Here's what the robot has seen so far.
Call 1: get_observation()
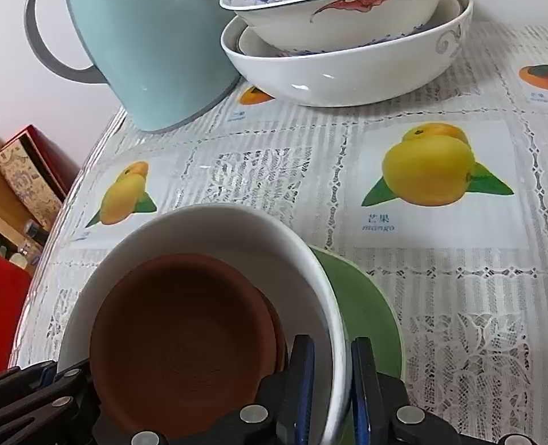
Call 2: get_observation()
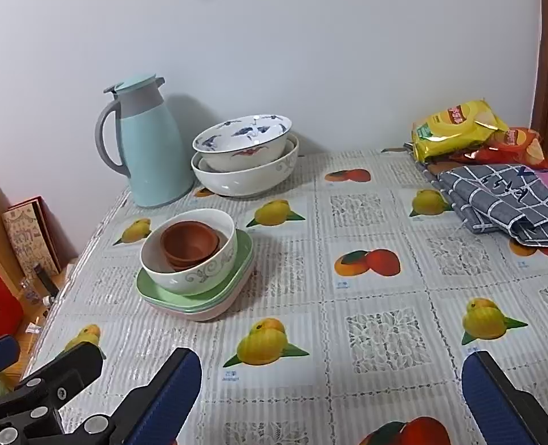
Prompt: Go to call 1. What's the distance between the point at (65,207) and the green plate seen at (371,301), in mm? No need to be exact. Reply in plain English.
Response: I get 331 mm.

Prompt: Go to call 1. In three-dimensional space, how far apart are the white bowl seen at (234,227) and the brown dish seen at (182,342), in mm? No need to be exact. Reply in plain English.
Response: It comes to 47 mm.

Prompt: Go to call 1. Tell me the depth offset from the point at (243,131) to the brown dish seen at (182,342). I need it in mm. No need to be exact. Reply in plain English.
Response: -149 mm, approximately.

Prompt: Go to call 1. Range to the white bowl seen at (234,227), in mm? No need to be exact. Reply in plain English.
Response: That's 131 mm.

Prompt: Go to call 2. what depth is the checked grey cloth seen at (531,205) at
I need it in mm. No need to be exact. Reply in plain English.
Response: Maybe 422 mm.

